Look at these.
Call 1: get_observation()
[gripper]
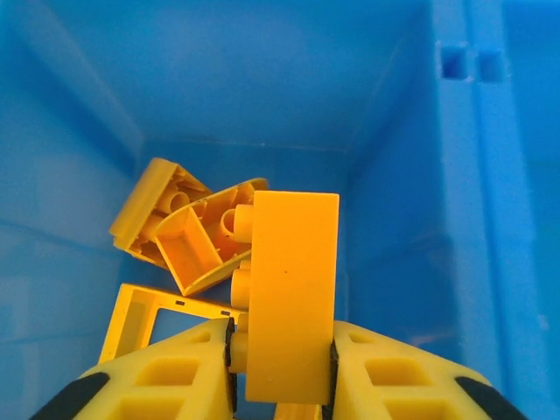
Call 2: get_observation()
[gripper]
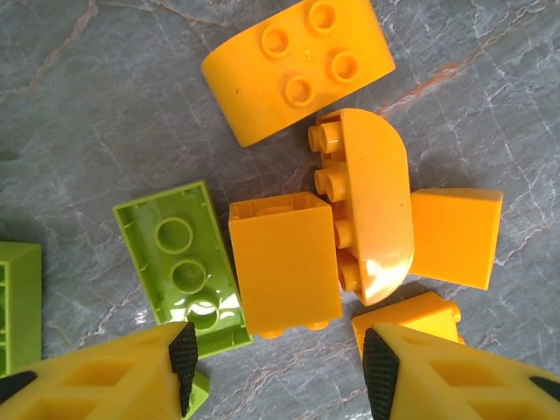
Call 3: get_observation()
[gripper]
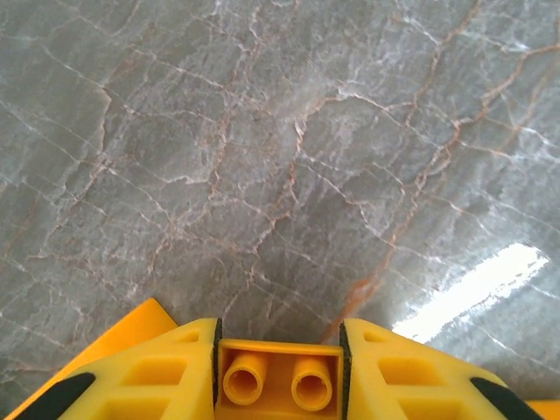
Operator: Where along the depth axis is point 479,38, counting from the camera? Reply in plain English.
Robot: About 9.3 centimeters.
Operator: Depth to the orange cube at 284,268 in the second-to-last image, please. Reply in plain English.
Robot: 10.6 centimeters from the camera.
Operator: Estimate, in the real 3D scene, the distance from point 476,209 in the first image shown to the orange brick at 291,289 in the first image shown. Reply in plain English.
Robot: They're about 5.3 centimeters apart.
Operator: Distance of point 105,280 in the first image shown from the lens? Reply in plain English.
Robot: It's roughly 16.7 centimeters from the lens.
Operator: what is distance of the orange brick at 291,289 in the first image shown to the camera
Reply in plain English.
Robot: Depth: 7.5 centimeters.
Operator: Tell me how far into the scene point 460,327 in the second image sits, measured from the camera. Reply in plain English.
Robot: Around 15.6 centimeters.
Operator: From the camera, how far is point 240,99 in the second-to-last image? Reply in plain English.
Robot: I'd estimate 11.1 centimeters.
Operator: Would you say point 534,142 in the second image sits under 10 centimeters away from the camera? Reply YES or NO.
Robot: NO
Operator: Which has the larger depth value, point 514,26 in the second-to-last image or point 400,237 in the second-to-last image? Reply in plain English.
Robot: Point 514,26 in the second-to-last image is further.
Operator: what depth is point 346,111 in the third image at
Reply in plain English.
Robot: 9.7 centimeters or so.
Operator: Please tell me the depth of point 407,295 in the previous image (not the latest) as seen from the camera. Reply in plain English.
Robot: 14.9 centimeters, roughly.
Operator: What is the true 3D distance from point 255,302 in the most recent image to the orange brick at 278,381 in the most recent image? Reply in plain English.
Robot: Around 2.3 centimeters, point to point.
